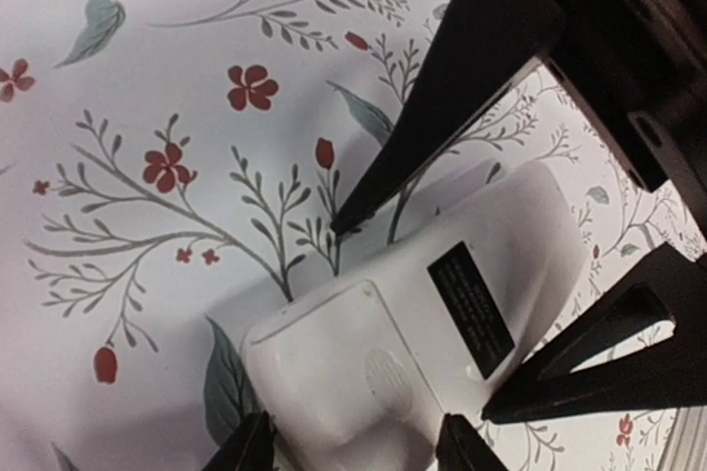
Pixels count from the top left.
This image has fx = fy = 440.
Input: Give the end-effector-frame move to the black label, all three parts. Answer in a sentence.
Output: You'd move 28 mm right, 20 mm up and 36 mm forward.
